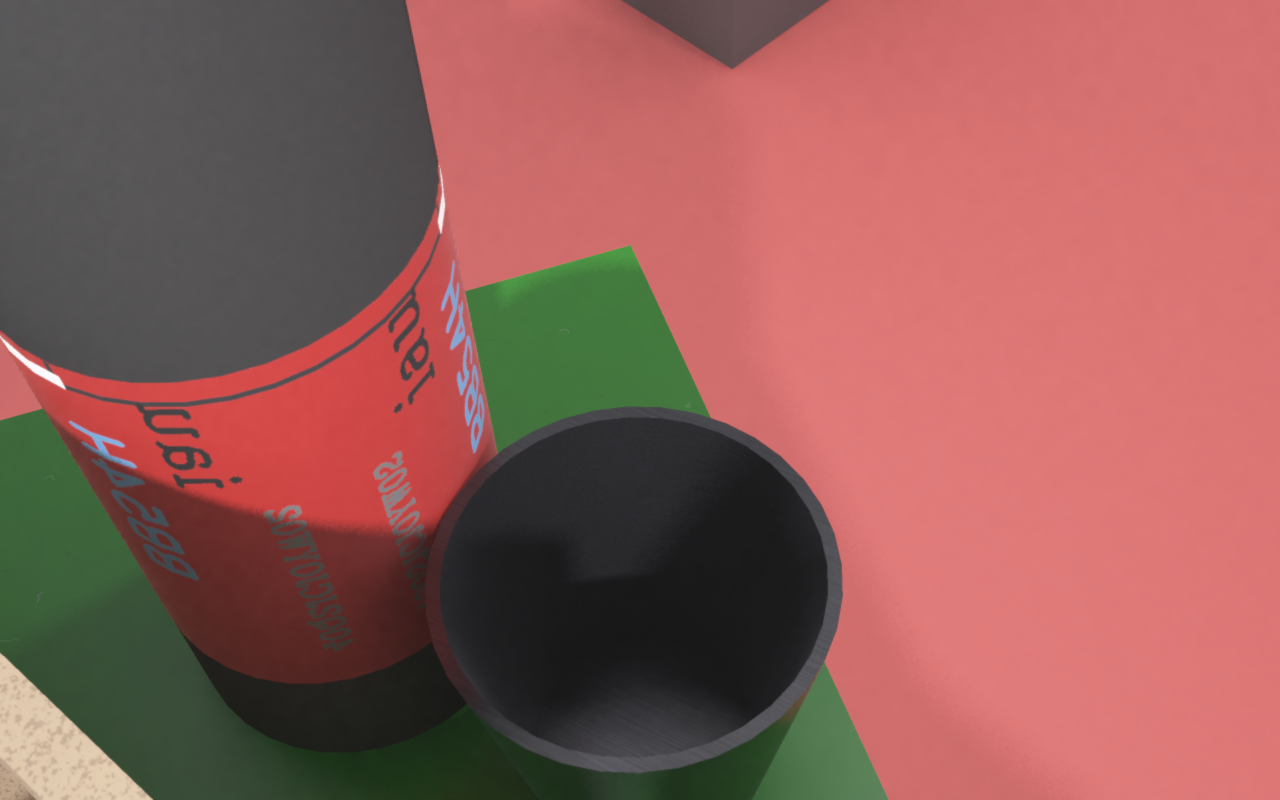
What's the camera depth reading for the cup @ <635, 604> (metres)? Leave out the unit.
0.373
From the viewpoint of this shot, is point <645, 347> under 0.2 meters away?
No
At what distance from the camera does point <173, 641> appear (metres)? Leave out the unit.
0.393
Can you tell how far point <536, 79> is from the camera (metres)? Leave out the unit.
1.764
